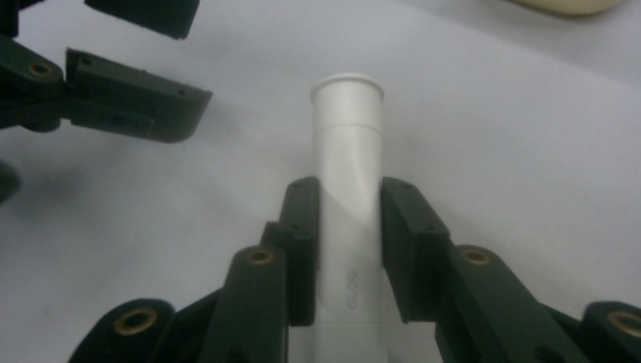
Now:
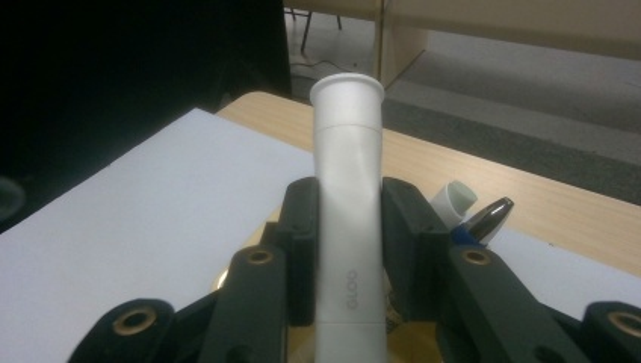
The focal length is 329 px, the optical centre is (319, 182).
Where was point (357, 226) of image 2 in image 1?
moved
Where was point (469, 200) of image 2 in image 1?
moved
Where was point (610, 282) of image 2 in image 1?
out of view
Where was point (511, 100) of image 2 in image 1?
out of view
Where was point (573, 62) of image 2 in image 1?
out of view
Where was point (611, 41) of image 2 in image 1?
out of view
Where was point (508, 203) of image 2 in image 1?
moved
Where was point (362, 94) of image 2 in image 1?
moved
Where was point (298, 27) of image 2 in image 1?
out of view
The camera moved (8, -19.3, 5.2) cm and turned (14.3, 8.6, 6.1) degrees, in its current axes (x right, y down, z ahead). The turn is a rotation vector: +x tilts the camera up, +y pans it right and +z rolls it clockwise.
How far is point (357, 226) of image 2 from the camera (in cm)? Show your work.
Match in image 1: it moved, so can't triangulate
Estimated depth ≈ 8.7 cm
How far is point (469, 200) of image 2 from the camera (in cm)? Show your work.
Match in image 1: it moved, so can't triangulate
Estimated depth ≈ 11.5 cm
